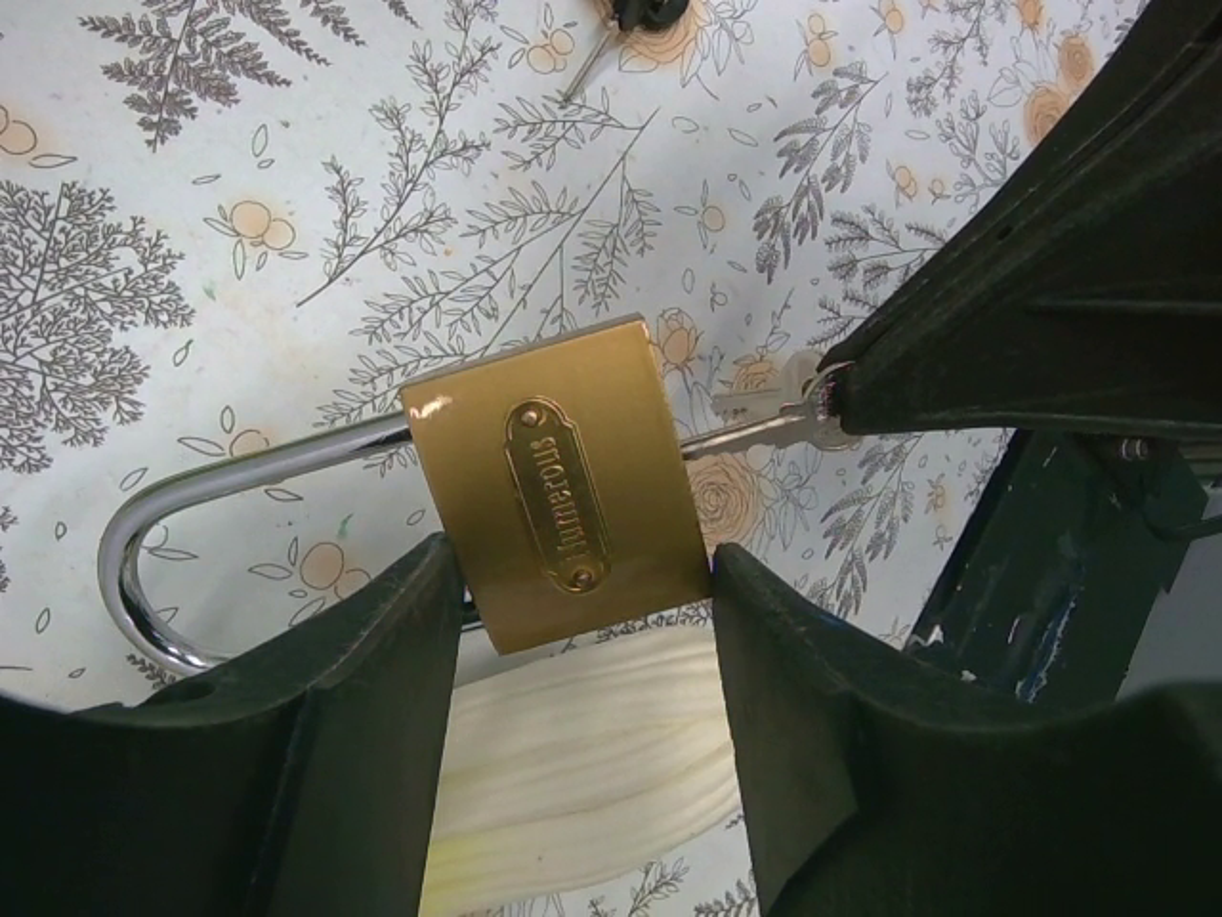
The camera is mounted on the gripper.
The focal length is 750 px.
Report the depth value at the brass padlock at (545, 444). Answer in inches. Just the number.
5.2
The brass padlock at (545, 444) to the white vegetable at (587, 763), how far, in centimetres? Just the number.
9.9
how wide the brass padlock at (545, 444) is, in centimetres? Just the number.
4.5
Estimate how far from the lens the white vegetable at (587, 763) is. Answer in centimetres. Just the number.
19.0
